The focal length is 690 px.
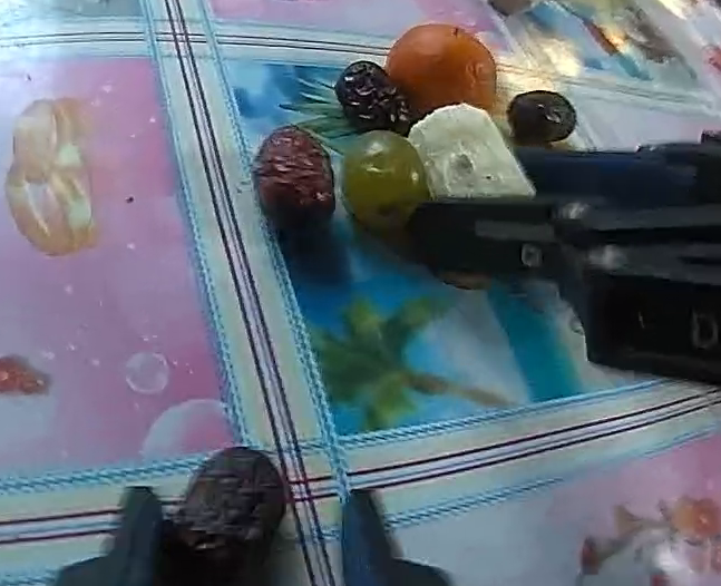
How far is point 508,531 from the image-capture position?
148mm

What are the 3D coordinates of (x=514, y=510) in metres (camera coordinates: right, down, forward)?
(0.037, 0.050, 0.152)

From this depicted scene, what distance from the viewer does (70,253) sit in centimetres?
14.6

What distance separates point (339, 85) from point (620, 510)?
0.14 m

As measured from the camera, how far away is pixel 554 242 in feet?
0.44

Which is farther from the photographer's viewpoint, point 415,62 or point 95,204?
point 415,62

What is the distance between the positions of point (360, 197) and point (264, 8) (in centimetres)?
9.6

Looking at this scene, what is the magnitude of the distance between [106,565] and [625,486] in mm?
135

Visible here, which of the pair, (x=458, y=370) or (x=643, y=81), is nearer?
(x=458, y=370)

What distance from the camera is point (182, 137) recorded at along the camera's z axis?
0.18m

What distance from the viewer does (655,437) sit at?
18.2 centimetres

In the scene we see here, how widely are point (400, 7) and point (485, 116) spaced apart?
0.10m

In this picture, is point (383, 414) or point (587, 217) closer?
point (587, 217)

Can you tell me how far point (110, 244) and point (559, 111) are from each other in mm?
158

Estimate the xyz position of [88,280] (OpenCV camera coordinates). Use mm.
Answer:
(-60, -3, 144)

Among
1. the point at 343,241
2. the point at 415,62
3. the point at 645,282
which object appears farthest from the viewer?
the point at 415,62

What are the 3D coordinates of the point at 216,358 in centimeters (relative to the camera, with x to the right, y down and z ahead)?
(-3.1, 1.4, 14.6)

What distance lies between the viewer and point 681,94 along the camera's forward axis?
31.6cm

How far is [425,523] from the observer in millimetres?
142

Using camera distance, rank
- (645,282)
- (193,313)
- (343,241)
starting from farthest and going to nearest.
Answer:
(343,241), (193,313), (645,282)

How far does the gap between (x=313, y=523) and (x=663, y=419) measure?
11.3cm

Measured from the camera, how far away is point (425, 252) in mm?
172

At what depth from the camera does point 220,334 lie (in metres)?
0.15
